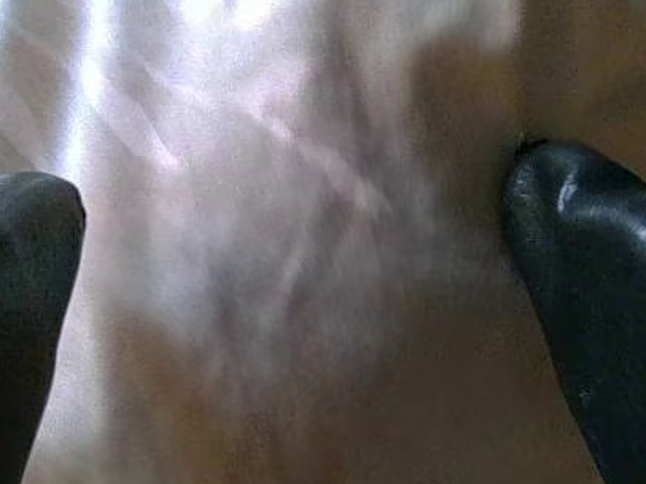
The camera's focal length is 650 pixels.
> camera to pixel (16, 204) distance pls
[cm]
approximately 7.8 cm
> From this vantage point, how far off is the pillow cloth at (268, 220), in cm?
approximately 10.5 cm
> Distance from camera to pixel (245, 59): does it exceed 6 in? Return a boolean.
false
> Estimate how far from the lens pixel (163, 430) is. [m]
approximately 0.108 m
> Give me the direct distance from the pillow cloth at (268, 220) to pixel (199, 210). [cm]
approximately 1.2 cm
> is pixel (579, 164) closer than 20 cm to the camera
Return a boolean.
true
